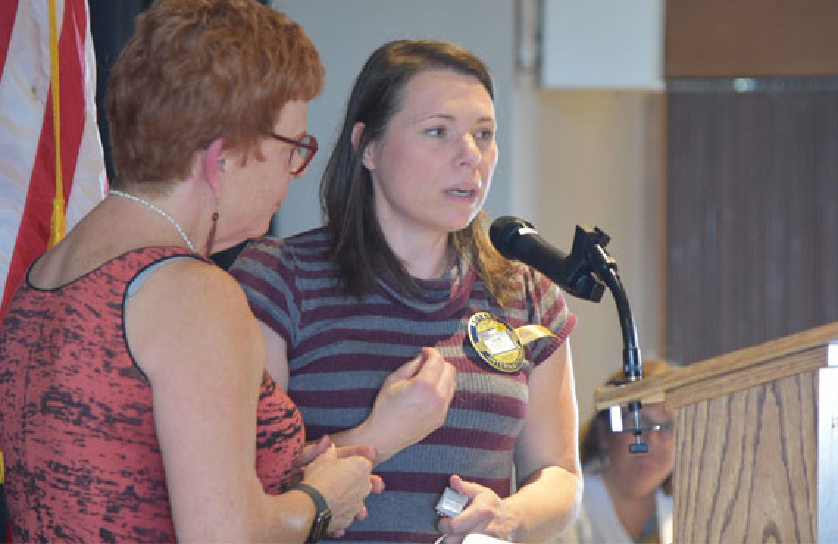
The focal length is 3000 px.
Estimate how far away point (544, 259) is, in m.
3.174
